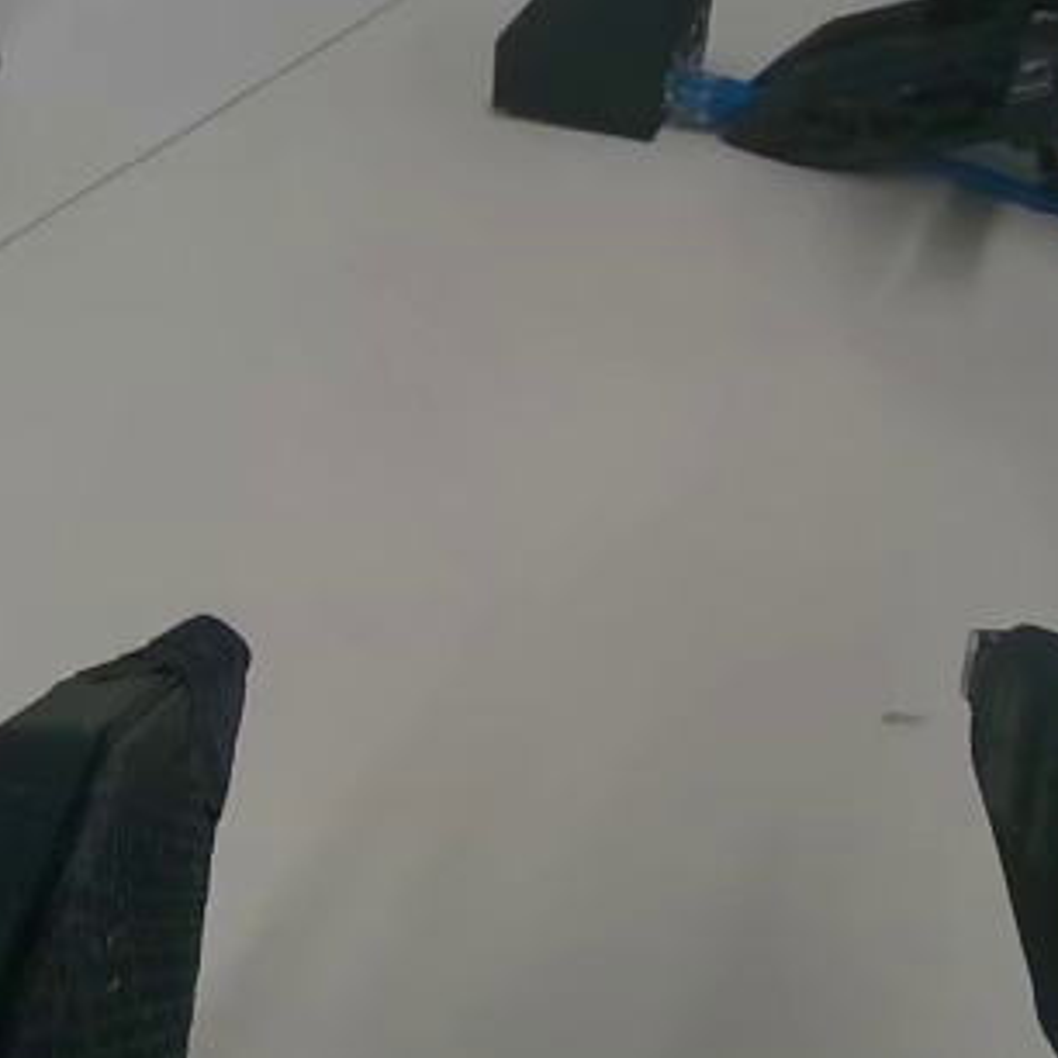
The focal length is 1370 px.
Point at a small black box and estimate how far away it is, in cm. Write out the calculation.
Location: (599, 39)
Endpoints: (502, 32), (686, 65)
Apparent size = sqrt((686 - 502)**2 + (65 - 32)**2) = 187 px
Physical size ~ 5.1 cm
Depth = focal length * physical size / apparent size = 1370 * 5.1 / 187 = 37.4 cm
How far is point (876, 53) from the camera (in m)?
0.30
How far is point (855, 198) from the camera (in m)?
0.32
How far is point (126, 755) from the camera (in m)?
0.08
